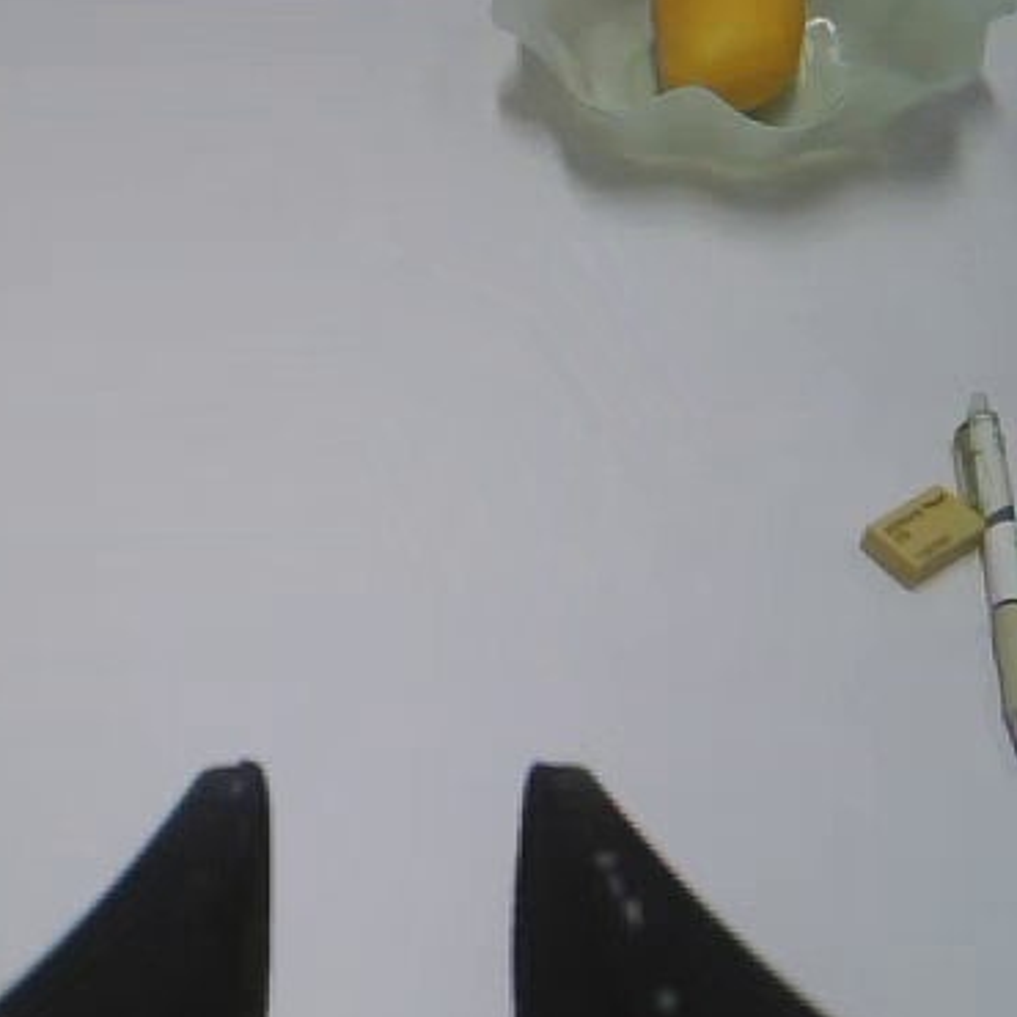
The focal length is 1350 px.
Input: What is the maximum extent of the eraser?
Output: 34 millimetres.
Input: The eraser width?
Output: 23 millimetres.
